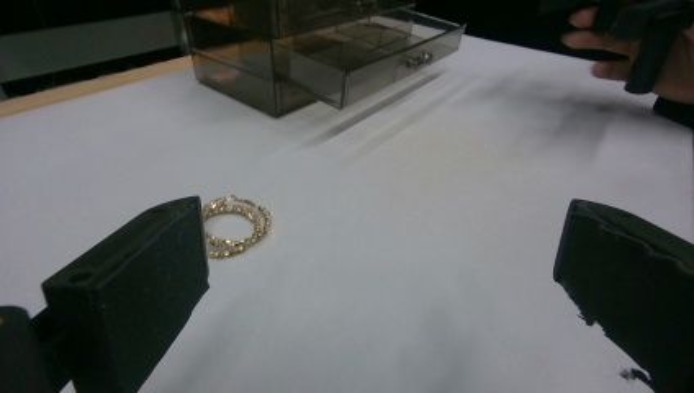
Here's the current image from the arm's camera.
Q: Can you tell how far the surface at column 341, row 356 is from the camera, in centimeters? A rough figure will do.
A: 16 cm
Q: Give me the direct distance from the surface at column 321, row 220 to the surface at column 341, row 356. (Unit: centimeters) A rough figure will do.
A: 9 cm
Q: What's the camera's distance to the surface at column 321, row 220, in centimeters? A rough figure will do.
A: 23 cm
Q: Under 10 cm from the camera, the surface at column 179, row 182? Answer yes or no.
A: no
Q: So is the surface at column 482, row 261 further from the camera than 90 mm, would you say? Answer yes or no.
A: yes
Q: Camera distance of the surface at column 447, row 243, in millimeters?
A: 221 mm
